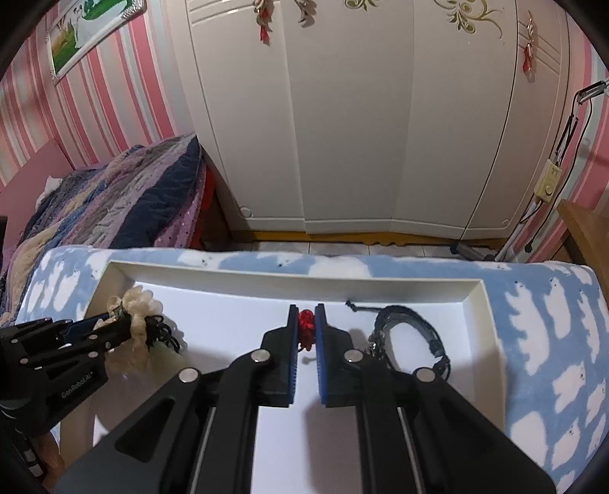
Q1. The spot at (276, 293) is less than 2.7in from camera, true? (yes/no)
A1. no

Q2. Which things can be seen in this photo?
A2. There are two black grippers, a white tray, a small red item, a black braided loop, a cream and black item, a patterned cloth, a bed, a wardrobe and a framed picture.

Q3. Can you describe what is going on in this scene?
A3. Black gripper jaws hold a small red item over a shallow white tray, while another black gripper at the left is by a cream and black item. The tray rests on a blue and white patterned cloth. Behind it are a bed, a pale wardrobe and pink striped walls.

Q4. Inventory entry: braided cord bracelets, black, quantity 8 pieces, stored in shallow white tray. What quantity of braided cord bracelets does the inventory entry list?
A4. The entry lists 8 pieces.

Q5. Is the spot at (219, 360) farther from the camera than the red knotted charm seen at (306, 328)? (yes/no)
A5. yes

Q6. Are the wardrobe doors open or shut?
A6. Shut

